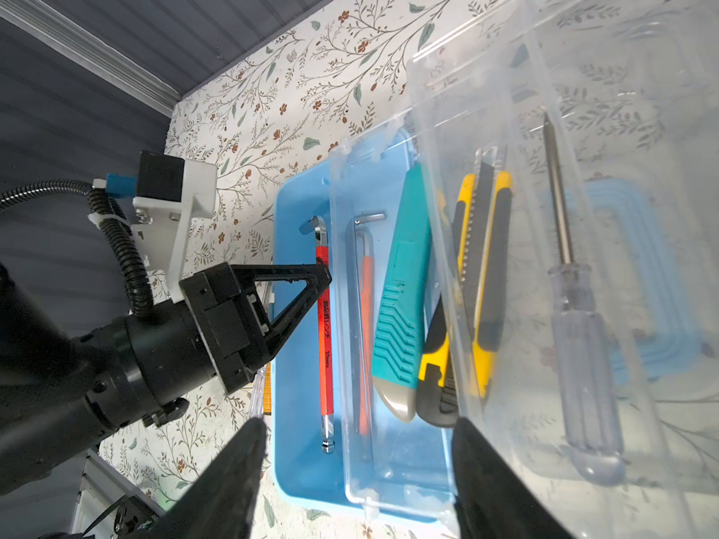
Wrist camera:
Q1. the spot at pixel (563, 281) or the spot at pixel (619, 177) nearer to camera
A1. spot at pixel (563, 281)

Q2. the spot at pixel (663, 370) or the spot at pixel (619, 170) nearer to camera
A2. spot at pixel (663, 370)

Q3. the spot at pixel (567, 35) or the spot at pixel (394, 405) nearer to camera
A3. spot at pixel (394, 405)

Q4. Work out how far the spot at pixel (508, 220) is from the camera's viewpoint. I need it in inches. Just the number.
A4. 6.8

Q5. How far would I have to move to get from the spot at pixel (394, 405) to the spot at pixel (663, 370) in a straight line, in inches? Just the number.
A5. 6.6

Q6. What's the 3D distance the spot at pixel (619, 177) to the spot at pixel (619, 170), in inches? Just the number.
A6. 0.2

